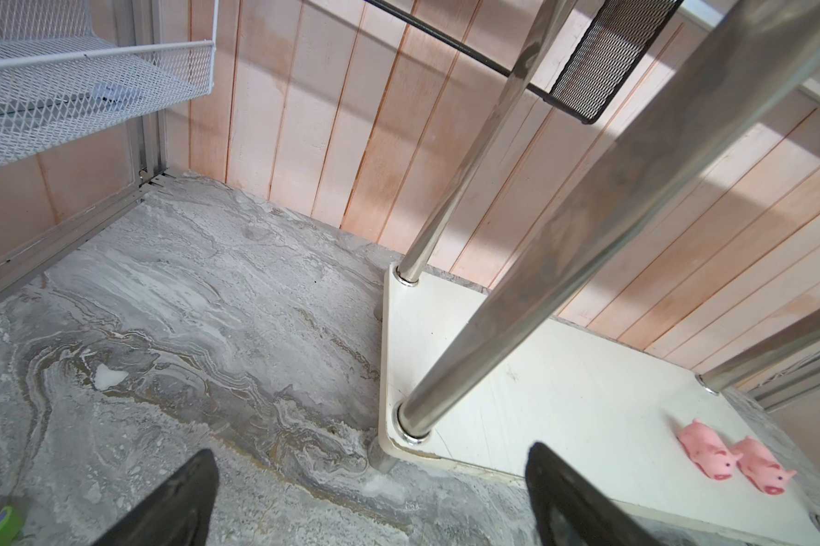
For the next grasp on the pink pig at x=708, y=453, shift left or shift right?
Answer:
Right.
If the gripper moves 0.3 metres in the direction it points, is it still short of the pink pig at x=708, y=453, or not? True or false?
Answer:
False.
